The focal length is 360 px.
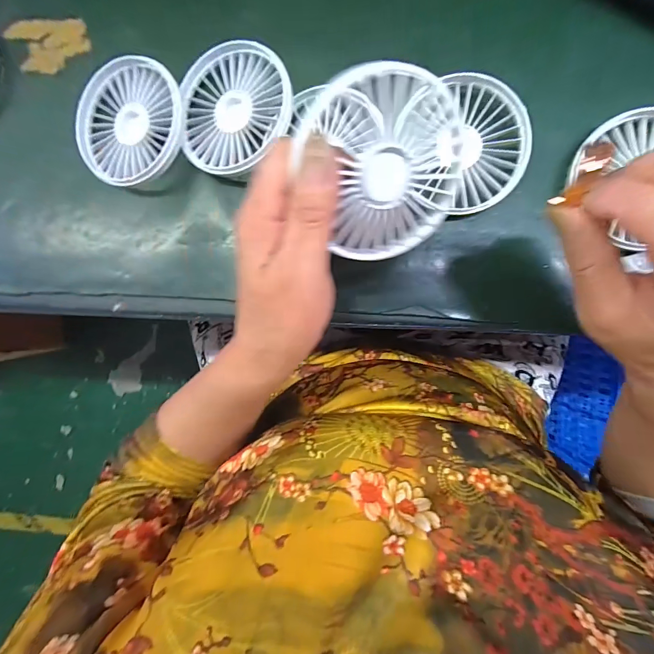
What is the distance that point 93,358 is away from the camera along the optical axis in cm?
101.5

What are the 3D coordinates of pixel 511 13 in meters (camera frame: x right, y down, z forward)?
(0.125, -0.212, 0.244)

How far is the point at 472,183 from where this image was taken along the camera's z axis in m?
0.25

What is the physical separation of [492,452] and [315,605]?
5.12 inches

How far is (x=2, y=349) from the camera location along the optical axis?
2.849 feet

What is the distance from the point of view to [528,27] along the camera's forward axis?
243 millimetres

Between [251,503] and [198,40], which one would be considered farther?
[198,40]

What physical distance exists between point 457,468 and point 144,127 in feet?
1.03

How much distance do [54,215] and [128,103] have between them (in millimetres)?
107

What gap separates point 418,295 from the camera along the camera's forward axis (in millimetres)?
261

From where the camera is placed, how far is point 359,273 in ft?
0.87

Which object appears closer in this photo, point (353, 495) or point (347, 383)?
point (353, 495)

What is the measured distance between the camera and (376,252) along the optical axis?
0.660ft

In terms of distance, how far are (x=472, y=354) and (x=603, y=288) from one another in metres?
0.29

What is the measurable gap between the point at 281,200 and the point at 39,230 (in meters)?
0.25

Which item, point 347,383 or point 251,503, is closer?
point 251,503

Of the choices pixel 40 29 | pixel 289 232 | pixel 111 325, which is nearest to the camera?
pixel 289 232

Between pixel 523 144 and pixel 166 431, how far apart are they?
309 millimetres

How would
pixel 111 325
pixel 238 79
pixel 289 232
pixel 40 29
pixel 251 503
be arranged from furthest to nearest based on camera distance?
pixel 111 325 → pixel 40 29 → pixel 238 79 → pixel 251 503 → pixel 289 232

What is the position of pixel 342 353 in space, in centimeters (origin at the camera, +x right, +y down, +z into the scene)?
(1.7, 3.0, 40.0)

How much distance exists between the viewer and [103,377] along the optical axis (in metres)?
1.04

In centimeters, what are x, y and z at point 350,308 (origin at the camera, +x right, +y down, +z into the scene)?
(1.8, -1.4, 26.8)

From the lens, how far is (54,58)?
0.930 feet
